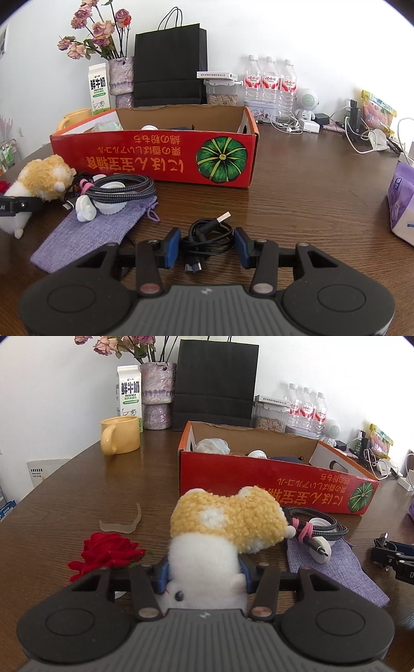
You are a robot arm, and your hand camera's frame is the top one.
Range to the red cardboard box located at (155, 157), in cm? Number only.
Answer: 23
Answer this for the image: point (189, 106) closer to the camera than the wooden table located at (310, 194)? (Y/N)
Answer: N
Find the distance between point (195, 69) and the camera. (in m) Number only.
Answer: 0.53
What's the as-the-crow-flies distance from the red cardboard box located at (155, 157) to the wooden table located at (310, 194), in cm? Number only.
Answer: 21
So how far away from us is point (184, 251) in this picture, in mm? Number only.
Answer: 132
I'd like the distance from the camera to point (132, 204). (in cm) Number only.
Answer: 20
